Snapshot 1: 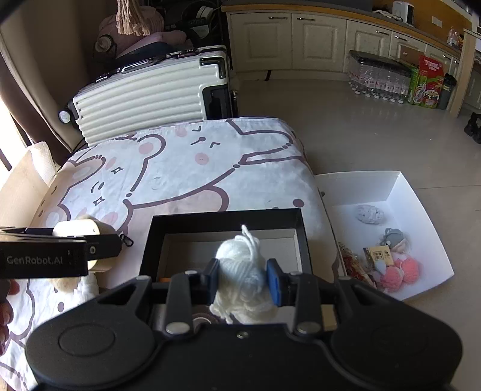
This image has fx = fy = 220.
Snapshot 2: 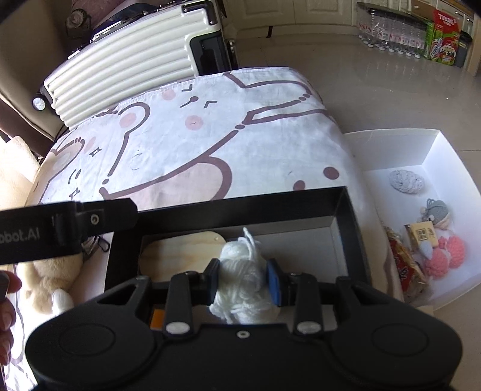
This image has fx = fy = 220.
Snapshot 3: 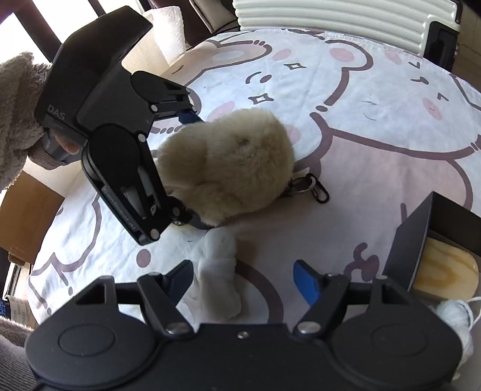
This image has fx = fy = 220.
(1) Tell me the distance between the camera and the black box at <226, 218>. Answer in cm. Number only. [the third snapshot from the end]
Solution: 29.5
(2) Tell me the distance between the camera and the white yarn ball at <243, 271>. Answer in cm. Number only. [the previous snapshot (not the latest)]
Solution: 12.5
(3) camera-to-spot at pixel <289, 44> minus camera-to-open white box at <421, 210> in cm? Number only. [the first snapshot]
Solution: 65.0
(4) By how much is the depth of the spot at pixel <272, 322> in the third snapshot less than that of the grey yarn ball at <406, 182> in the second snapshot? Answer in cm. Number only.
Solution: 21.0
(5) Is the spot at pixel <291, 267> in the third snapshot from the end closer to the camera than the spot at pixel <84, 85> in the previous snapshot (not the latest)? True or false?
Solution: true
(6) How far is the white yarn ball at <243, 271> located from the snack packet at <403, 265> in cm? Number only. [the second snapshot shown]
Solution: 26.1
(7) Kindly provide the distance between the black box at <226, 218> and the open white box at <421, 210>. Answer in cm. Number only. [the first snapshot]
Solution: 45.8
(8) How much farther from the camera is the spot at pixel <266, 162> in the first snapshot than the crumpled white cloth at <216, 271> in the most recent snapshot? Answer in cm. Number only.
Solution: 30.2
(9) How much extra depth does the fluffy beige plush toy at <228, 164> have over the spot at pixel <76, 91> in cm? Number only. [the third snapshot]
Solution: 6.8
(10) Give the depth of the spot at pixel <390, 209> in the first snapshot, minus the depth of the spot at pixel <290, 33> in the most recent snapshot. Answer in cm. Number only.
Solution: 18.5
